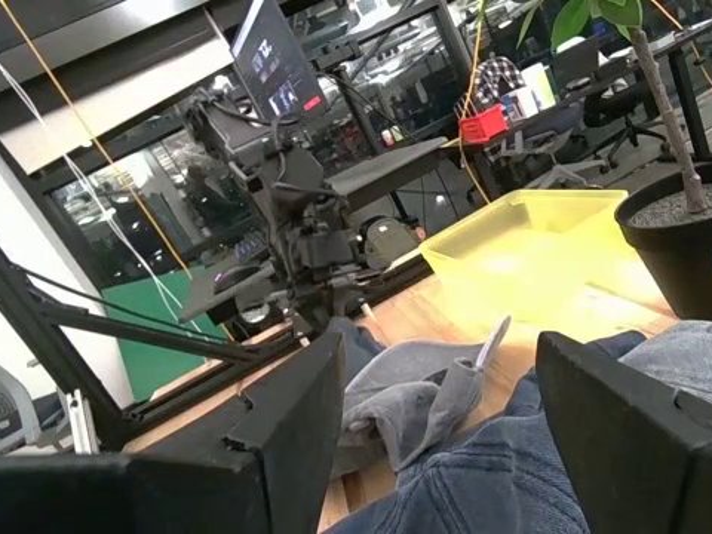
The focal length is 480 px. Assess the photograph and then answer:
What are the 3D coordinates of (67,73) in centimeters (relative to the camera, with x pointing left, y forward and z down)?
(195.2, 346.7, -131.8)

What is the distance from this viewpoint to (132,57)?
349.6 centimetres

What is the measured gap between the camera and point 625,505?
0.225ft

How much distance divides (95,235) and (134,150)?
69.0 centimetres

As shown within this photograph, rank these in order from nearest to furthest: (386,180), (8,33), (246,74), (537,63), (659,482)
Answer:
1. (659,482)
2. (386,180)
3. (246,74)
4. (537,63)
5. (8,33)

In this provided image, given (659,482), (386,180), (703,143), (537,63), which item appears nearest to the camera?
(659,482)

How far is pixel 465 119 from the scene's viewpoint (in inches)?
95.94

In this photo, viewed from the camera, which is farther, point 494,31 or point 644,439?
point 494,31

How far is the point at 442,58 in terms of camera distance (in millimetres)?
3545

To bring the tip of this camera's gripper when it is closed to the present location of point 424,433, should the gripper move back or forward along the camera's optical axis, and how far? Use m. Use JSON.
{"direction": "forward", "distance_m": 0.245}

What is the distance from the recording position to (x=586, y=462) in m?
0.080

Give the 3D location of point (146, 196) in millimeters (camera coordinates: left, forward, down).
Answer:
(1524, 3683, -515)

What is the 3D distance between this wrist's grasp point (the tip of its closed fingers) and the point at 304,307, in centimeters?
46.4

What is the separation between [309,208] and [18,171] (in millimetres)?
3865

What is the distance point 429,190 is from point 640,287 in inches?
128.33

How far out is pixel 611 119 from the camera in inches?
135.69

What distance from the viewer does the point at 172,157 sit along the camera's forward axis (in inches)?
143.40

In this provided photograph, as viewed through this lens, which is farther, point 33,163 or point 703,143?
point 33,163

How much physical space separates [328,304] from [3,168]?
3884 mm

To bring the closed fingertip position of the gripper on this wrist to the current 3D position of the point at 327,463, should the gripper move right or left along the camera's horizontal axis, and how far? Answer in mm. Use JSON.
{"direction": "left", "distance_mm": 27}

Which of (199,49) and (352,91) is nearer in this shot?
(352,91)

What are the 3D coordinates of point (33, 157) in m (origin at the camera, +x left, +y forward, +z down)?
(2.244, 3.585, -0.762)

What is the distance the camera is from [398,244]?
11.932 ft

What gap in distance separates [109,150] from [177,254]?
862mm

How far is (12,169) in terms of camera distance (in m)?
3.595

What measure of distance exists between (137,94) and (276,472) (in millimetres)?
4004

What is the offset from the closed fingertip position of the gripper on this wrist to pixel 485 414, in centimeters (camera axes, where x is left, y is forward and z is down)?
(-8.8, 28.7, 10.5)
